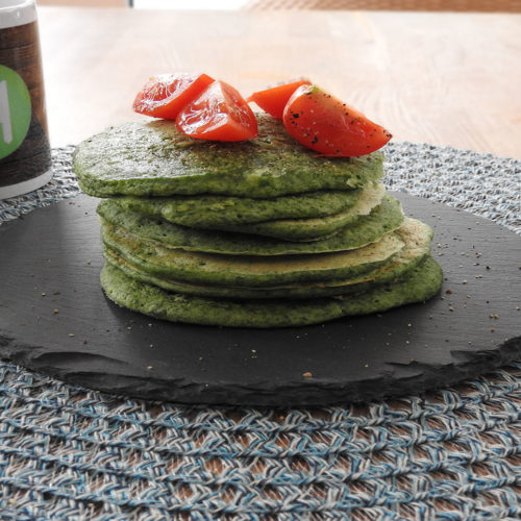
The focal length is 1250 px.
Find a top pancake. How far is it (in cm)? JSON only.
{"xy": [213, 163], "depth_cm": 41.8}
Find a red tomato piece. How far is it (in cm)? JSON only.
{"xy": [330, 124], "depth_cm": 42.9}
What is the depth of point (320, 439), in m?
0.372
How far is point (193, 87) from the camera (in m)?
0.449
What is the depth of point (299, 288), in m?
0.421
